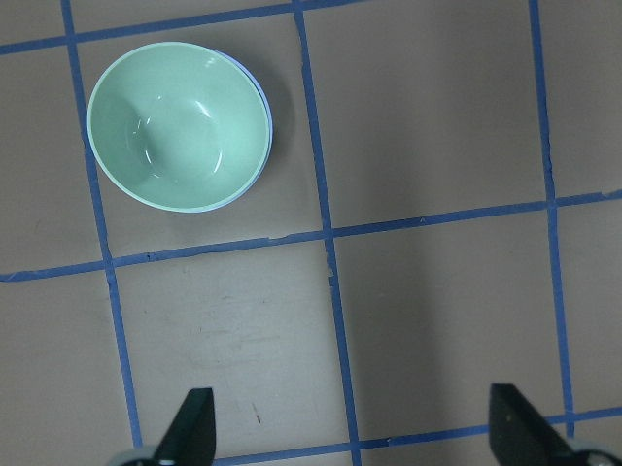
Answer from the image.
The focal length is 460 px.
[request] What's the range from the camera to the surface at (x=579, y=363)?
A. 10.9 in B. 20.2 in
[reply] B
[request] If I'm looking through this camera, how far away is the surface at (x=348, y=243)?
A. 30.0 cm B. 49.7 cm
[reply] B
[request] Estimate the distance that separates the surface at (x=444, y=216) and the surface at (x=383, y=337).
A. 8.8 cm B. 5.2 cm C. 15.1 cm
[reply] C
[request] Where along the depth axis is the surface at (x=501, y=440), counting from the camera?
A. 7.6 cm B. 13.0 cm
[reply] B
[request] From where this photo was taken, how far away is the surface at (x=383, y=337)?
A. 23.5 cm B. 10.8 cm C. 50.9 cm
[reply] C
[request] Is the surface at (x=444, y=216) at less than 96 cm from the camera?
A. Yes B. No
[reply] A
